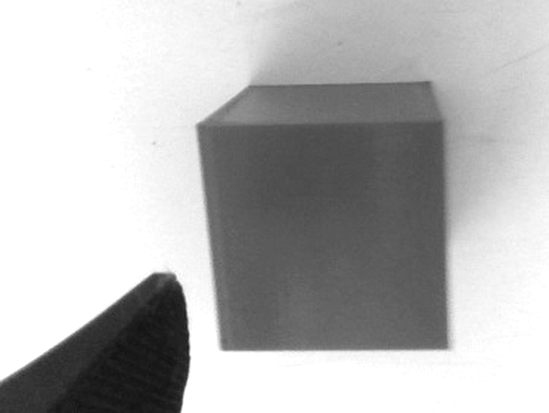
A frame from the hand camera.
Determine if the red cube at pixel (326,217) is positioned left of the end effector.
yes
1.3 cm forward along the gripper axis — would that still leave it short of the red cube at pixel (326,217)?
yes
